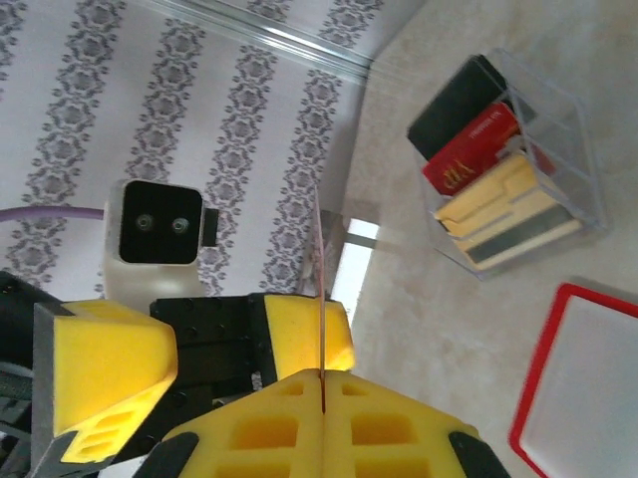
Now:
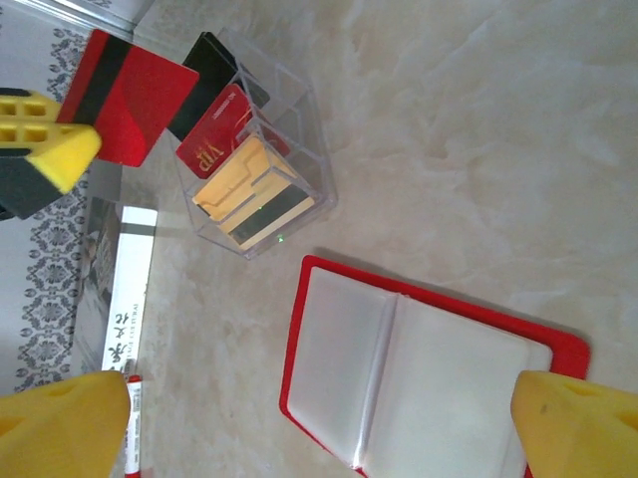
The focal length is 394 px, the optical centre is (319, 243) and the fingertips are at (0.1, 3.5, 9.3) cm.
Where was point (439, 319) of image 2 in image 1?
out of view
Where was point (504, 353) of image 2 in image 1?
out of view
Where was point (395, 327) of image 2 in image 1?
out of view
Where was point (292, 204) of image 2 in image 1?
[550, 226]
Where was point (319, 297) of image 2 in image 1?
[578, 329]
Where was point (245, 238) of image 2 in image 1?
[483, 257]
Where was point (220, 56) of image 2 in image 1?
[488, 76]
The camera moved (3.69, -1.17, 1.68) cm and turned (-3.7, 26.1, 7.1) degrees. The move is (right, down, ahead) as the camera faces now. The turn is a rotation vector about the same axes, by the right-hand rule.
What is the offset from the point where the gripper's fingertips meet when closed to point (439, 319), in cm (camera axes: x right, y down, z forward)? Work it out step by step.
Match in image 1: out of view, so can't triangulate
Depth ≈ 17.9 cm
Right of the camera = (x - centre x) · depth / focal length = (439 - 319) · 17.9 / 394 = 5.5 cm
Down from the camera = (y - centre y) · depth / focal length = (319 - 243) · 17.9 / 394 = 3.5 cm
Offset = (right, down, depth) - fingertips = (5.5, 3.5, 17.9) - (0.1, 3.5, 9.3) = (5.4, 0.0, 8.6) cm
Between the fingers? no
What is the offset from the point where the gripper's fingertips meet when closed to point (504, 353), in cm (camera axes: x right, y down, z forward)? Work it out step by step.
Match in image 1: out of view, so can't triangulate
Depth ≈ 15.7 cm
Right of the camera = (x - centre x) · depth / focal length = (504 - 319) · 15.7 / 394 = 7.4 cm
Down from the camera = (y - centre y) · depth / focal length = (353 - 243) · 15.7 / 394 = 4.4 cm
Offset = (right, down, depth) - fingertips = (7.4, 4.4, 15.7) - (0.1, 3.5, 9.3) = (7.3, 0.9, 6.4) cm
Between the fingers? no
